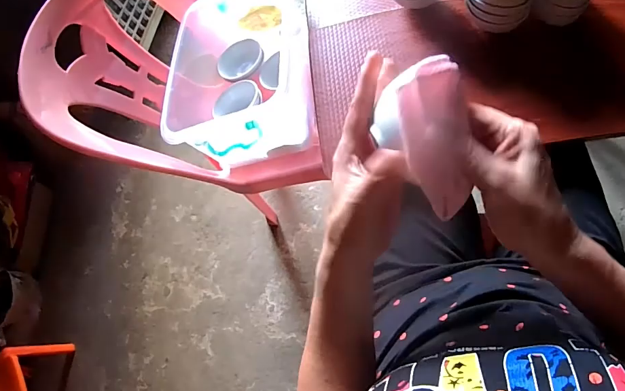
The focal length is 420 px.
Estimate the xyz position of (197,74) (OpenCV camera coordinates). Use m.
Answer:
(-0.251, -0.258, 0.840)

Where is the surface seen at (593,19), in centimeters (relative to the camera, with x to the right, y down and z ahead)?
(42.8, -31.1, 52.5)

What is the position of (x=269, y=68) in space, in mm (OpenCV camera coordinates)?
(-92, -252, 805)

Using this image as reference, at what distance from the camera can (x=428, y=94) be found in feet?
0.846

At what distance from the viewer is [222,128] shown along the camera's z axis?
69.1cm

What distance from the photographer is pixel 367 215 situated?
304 millimetres

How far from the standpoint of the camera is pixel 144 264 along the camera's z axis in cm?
136.6

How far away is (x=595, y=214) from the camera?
509mm

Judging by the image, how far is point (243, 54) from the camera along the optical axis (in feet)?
2.787

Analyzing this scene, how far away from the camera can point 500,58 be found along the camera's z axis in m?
0.575

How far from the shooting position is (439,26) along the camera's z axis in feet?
2.047

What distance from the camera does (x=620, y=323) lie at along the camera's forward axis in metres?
0.249

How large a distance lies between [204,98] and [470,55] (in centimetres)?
53.1
